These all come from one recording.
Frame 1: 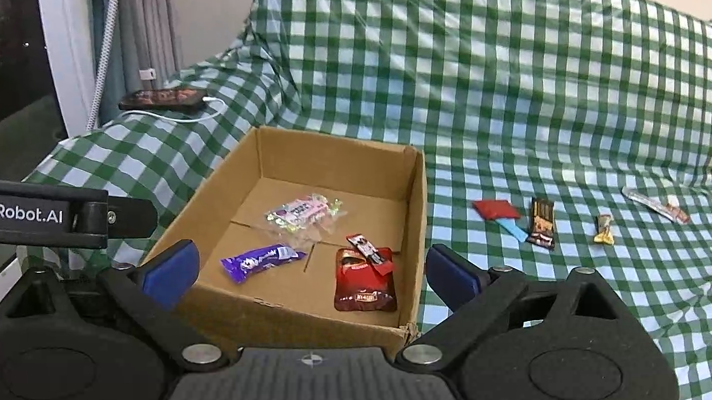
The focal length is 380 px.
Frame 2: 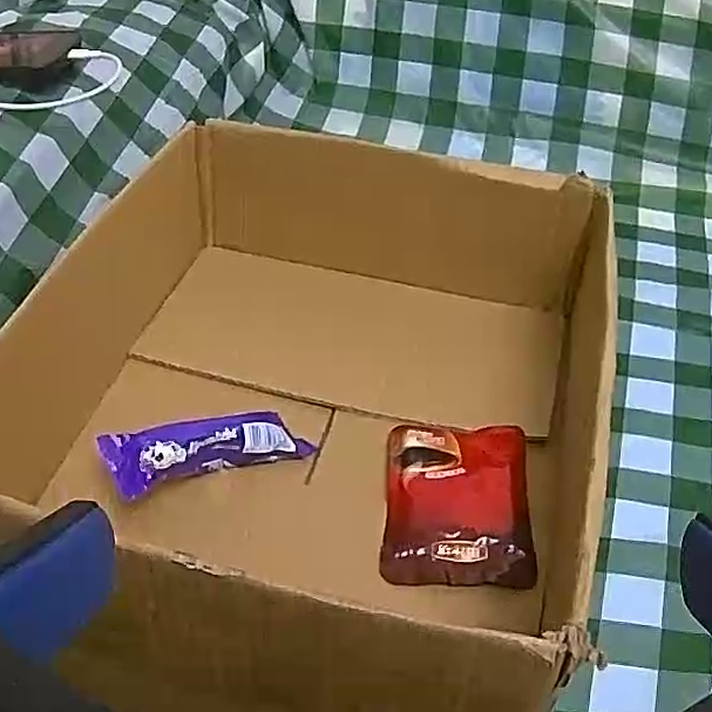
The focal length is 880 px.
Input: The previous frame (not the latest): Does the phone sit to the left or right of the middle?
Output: left
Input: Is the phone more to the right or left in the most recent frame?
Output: left
